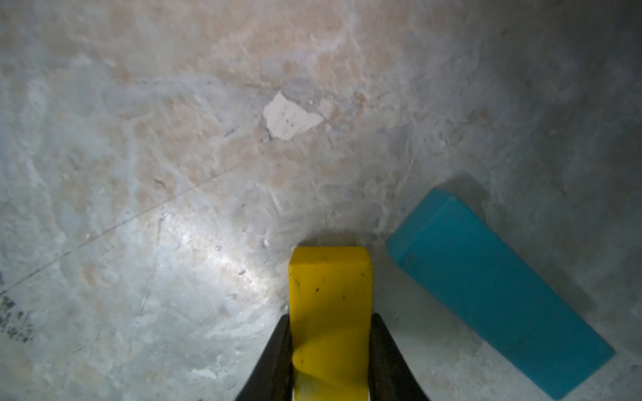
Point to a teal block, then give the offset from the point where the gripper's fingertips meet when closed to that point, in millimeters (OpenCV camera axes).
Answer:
(497, 295), offset (61, -18, -15)

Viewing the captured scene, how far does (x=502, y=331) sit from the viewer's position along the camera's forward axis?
84 millimetres

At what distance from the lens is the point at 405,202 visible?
8.6 centimetres

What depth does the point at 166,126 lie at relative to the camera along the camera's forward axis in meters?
0.08

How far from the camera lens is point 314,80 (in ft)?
0.25

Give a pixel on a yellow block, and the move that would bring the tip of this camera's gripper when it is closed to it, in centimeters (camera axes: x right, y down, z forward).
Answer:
[330,274], offset (0.1, -2.7, -2.0)

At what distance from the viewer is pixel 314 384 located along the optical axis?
0.08 metres

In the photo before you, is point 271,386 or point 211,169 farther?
point 211,169

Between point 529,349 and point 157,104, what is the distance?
15.9 cm

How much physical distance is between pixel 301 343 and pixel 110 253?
81mm

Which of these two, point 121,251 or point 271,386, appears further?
point 121,251

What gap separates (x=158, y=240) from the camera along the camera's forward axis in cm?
8.7

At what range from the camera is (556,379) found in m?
0.09

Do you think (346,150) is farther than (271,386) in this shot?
Yes

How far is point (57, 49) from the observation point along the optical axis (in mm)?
73

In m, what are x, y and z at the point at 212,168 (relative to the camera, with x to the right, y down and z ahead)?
(-0.041, -0.010, 0.082)

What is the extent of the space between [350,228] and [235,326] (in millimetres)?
63

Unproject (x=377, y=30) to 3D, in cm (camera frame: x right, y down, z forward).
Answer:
(1.7, -5.2, 7.4)

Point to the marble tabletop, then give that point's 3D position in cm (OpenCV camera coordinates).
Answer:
(174, 173), at (-5.5, -0.8, 8.2)

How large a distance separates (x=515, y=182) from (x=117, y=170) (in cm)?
14.7
